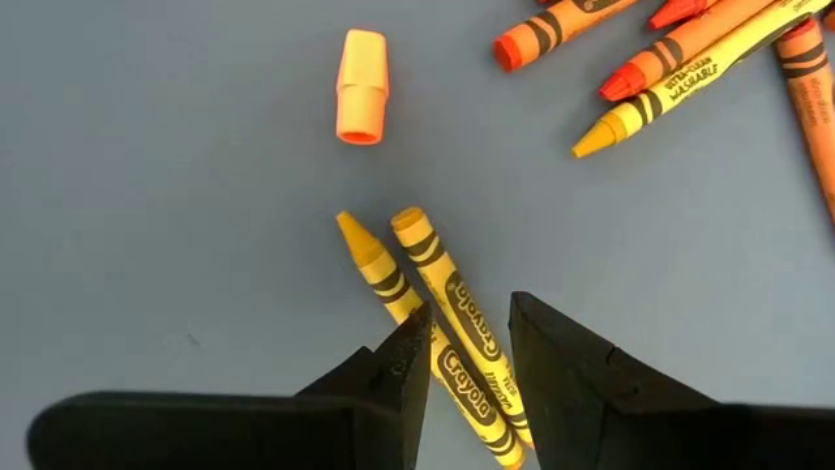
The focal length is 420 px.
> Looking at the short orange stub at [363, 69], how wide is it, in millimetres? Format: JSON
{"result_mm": 11}
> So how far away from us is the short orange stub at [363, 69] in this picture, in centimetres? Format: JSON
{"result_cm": 9.1}
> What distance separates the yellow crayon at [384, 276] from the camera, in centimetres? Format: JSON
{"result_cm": 10.6}
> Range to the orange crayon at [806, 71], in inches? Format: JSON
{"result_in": 4.6}
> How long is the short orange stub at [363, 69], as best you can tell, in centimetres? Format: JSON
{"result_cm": 2.4}
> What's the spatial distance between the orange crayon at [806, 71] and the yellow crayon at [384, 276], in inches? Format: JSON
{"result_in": 5.1}
